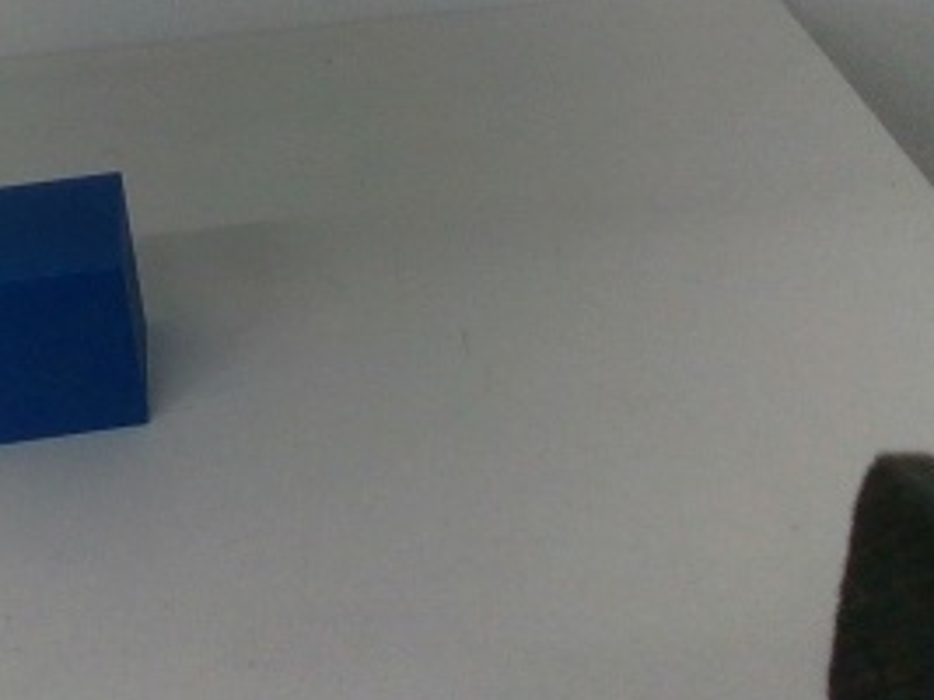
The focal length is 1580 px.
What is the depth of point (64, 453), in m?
0.412
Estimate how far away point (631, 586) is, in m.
0.354
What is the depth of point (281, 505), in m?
0.387
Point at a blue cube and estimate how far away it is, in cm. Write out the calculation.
Position in the image: (33, 264)
Endpoints: (16, 188), (52, 434)
Size in the image = √((52 − 16)² + (434 − 188)²) = 249 px
True size ≈ 6.7 cm
Depth = focal length × true size / size in the image = 1580 × 6.7 / 249 = 42.5 cm
